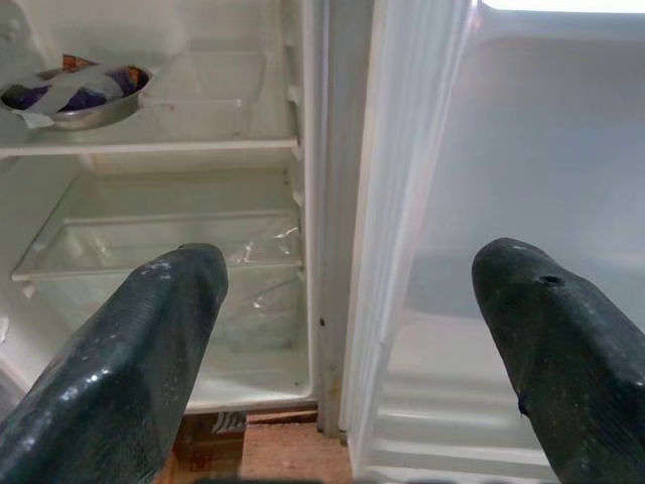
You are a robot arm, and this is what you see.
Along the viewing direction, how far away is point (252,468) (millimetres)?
approximately 633 mm
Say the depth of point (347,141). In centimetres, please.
approximately 30.9 cm
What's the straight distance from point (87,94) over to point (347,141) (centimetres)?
approximately 32.8 cm
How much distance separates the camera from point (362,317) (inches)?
approximately 14.5 in
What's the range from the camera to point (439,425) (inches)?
approximately 18.7 in
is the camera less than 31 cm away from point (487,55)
yes
